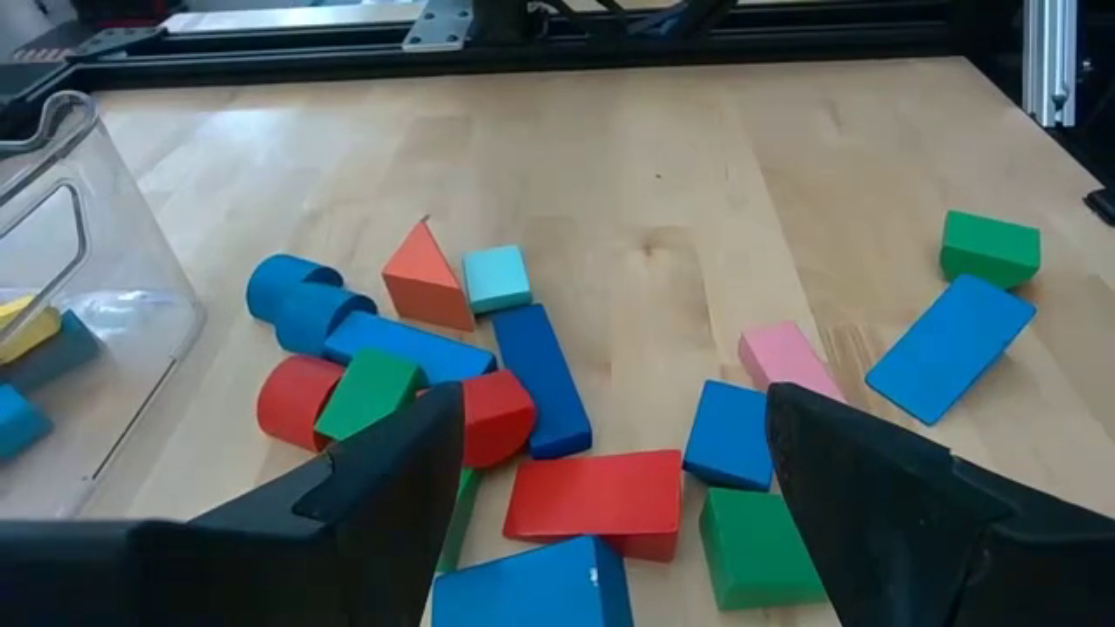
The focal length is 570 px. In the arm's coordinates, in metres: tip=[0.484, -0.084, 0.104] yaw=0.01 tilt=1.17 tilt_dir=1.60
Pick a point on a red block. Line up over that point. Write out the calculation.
Red block: at (610, 495)
Going straight down, the gripper lands at: (607, 584)
Offset right in the image ≈ 0.002 m
Offset up in the image ≈ 0.031 m
Image right, in the arm's axes = (cos(yaw), sin(yaw)) = (cos(0.01), sin(0.01)) = (1.000, 0.010)
Image up, in the arm's axes = (-sin(yaw), cos(yaw)) = (-0.010, 1.000)
Move = offset right · image right + offset up · image up = 0.002 · (1.000, 0.010) + 0.031 · (-0.010, 1.000) = (0.002, 0.031) m
Goal = tip + move = (0.484, -0.084) + (0.002, 0.031) = (0.486, -0.053) m
Length of the move = √(0.002² + 0.031²) = 0.031 m
Already lined up (within 0.02 m)? 0.031 ≥ 0.02, so no
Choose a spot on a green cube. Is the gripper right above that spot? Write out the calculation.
Green cube: at (380, 382)
Going straight down, the gripper lands at: (607, 584)
Offset right in the image ≈ -0.085 m
Offset up in the image ≈ 0.078 m
Image right, in the arm's axes = (cos(yaw), sin(yaw)) = (cos(0.01), sin(0.01)) = (1.000, 0.010)
Image up, in the arm's axes = (-sin(yaw), cos(yaw)) = (-0.010, 1.000)
Move = offset right · image right + offset up · image up = -0.085 · (1.000, 0.010) + 0.078 · (-0.010, 1.000) = (-0.086, 0.077) m
Goal = tip + move = (0.484, -0.084) + (-0.086, 0.077) = (0.398, -0.007) m
Length of the move = √((-0.086)² + 0.077²) = 0.115 m
Lined up (within 0.02 m)? 0.115 ≥ 0.02, so no
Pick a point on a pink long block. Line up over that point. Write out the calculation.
Pink long block: at (776, 350)
Going straight down, the gripper lands at: (607, 584)
Offset right in the image ≈ 0.074 m
Offset up in the image ≈ 0.094 m
Image right, in the arm's axes = (cos(yaw), sin(yaw)) = (cos(0.01), sin(0.01)) = (1.000, 0.010)
Image up, in the arm's axes = (-sin(yaw), cos(yaw)) = (-0.010, 1.000)
Move = offset right · image right + offset up · image up = 0.074 · (1.000, 0.010) + 0.094 · (-0.010, 1.000) = (0.073, 0.095) m
Goal = tip + move = (0.484, -0.084) + (0.073, 0.095) = (0.557, 0.011) m
Length of the move = √(0.073² + 0.095²) = 0.120 m
Already lined up (within 0.02 m)? 0.120 ≥ 0.02, so no
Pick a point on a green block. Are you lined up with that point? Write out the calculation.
Green block: at (988, 246)
Going straight down, the gripper lands at: (607, 584)
Offset right in the image ≈ 0.181 m
Offset up in the image ≈ 0.143 m
Image right, in the arm's axes = (cos(yaw), sin(yaw)) = (cos(0.01), sin(0.01)) = (1.000, 0.010)
Image up, in the arm's axes = (-sin(yaw), cos(yaw)) = (-0.010, 1.000)
Move = offset right · image right + offset up · image up = 0.181 · (1.000, 0.010) + 0.143 · (-0.010, 1.000) = (0.180, 0.145) m
Goal = tip + move = (0.484, -0.084) + (0.180, 0.145) = (0.664, 0.061) m
Length of the move = √(0.180² + 0.145²) = 0.231 m
Lined up (within 0.02 m)? 0.231 ≥ 0.02, so no
